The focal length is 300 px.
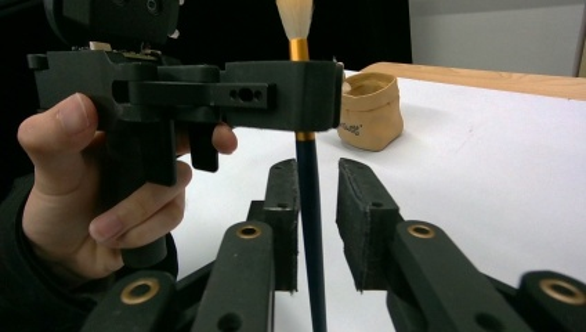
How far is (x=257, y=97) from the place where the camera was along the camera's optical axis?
0.099 metres

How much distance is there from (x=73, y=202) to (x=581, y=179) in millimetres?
363

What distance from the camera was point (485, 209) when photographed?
248mm

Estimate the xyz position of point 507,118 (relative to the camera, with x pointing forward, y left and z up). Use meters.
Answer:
(0.340, -0.246, 0.054)

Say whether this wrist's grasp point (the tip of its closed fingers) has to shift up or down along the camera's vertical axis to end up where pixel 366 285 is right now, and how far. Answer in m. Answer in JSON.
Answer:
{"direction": "down", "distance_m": 0.025}

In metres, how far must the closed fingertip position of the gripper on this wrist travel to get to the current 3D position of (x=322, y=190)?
0.227

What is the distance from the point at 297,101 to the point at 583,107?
0.379 meters

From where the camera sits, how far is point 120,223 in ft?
0.468

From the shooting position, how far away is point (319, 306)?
127mm

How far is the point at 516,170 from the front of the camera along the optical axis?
272 mm

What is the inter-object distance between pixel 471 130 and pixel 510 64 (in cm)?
128.5

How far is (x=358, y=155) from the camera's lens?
372mm

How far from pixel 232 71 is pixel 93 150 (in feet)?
0.352

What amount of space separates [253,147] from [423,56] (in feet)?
4.705

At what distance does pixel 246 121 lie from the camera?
0.349 feet

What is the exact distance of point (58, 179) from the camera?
0.146 meters

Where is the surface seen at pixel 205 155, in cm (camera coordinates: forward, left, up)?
(16.0, 4.6, 0.5)

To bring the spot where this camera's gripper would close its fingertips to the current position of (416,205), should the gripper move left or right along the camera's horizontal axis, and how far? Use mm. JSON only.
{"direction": "right", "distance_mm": 106}

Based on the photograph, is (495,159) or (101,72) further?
(495,159)

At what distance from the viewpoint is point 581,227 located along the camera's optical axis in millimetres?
212

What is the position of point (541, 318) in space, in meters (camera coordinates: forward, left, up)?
(0.050, -0.042, -0.026)

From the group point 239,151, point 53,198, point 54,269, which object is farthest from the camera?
point 239,151

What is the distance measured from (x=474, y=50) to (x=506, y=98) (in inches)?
48.90

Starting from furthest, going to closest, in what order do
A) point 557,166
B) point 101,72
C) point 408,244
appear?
point 557,166, point 101,72, point 408,244

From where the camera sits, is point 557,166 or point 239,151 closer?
point 557,166

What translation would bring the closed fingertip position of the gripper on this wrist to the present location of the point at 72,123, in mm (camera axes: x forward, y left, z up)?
(11, 100, 24)

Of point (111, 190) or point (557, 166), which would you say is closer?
point (111, 190)
